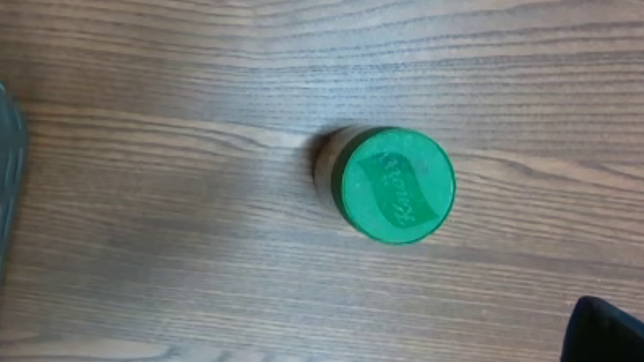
- I want to know how far the surface at (377,18) is from the surface at (471,151). Use centimeters. Reply in plain English.
- I'd say 11.8 cm.
- Depth-wise, which is further back, the surface at (584,20) or the surface at (31,179)? Reply in plain English.
- It would be the surface at (584,20).
- Which is the more faraway one, the surface at (407,192) or the surface at (377,18)? Reply in plain English.
- Farther: the surface at (377,18)
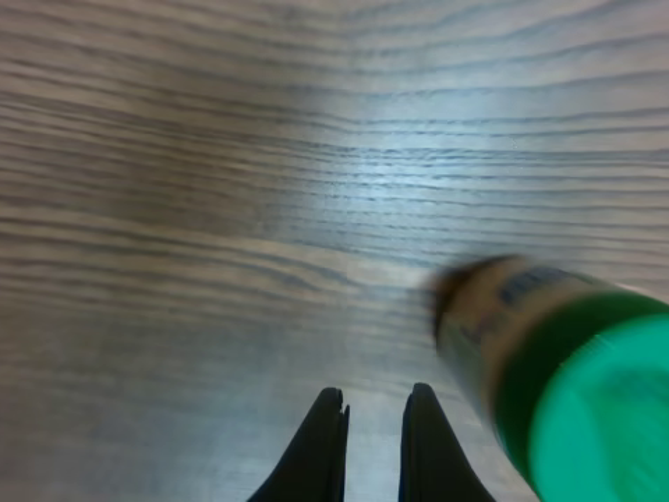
- I want to know how far the surface at (350,208) is from the surface at (236,400). Use centimeters. Reply in plain English.
- I'd say 9.4 cm.
- Depth-wise, which is further back, the surface at (68,57) or the surface at (627,463)? Reply in plain English.
- It would be the surface at (68,57).
